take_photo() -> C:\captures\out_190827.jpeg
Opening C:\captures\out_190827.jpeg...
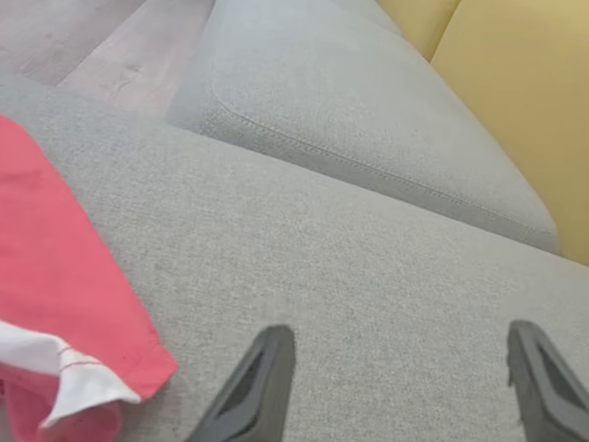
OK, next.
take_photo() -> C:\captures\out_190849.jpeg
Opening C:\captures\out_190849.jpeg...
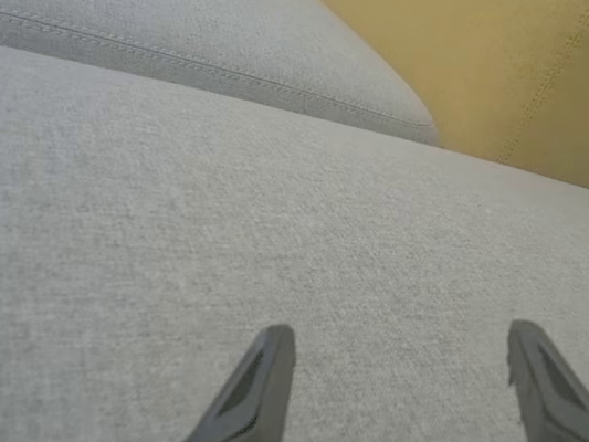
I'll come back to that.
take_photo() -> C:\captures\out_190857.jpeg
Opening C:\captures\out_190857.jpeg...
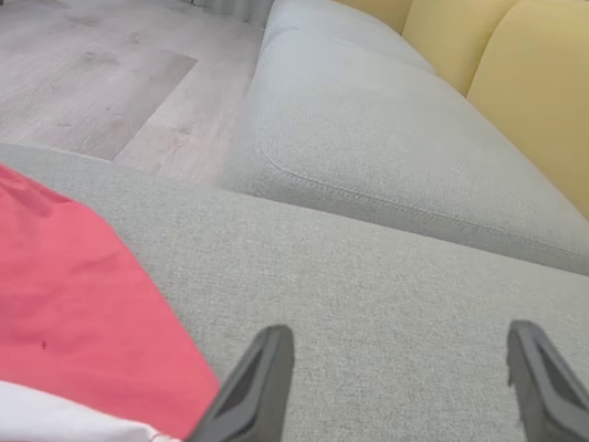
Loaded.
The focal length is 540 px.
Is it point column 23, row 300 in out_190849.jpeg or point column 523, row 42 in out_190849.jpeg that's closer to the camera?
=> Point column 23, row 300 in out_190849.jpeg.
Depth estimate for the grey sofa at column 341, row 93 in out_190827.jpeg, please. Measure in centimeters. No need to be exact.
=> 76 cm.
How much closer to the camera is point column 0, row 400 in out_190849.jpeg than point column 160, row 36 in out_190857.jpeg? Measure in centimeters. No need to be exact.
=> 252 cm.
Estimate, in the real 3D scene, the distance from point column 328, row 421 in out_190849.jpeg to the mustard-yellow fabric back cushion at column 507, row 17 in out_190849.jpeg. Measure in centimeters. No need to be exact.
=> 62 cm.
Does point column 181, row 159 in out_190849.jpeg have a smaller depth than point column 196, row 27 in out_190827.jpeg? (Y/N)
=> Y.
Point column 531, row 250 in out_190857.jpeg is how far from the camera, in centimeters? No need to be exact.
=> 68 cm.
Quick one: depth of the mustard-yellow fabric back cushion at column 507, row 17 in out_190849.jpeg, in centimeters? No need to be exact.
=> 62 cm.
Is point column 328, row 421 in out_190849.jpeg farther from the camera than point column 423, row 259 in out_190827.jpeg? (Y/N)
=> N.
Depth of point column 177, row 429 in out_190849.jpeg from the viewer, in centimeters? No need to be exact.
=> 12 cm.
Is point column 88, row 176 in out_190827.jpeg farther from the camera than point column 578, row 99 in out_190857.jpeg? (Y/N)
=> N.
